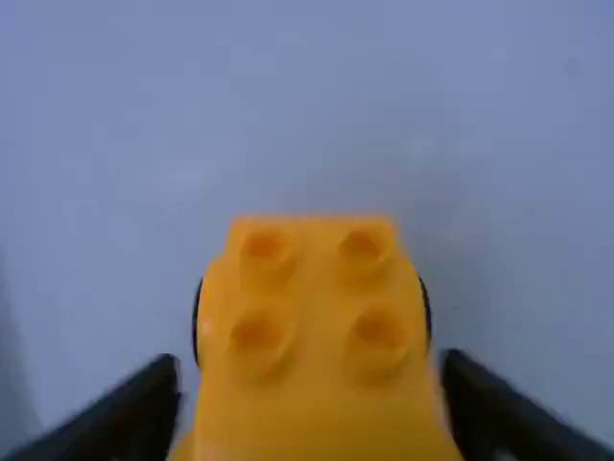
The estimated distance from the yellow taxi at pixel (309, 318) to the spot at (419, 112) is 10 cm.
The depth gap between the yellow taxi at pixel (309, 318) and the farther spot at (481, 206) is 6 cm.
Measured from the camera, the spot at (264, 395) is 7 cm away.
